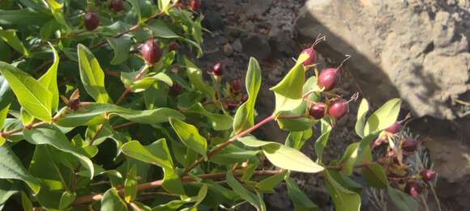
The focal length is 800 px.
The pointed leaf @ column 252, row 91 — how long is it? In centimetres, please.
4.9 cm

Could you estimate how far the pointed leaf @ column 252, row 91 is from the camera? In centimetres, please.
55.1 cm

The green leaf @ column 114, row 109, length end to end? In centimetres, please.
8.3 cm

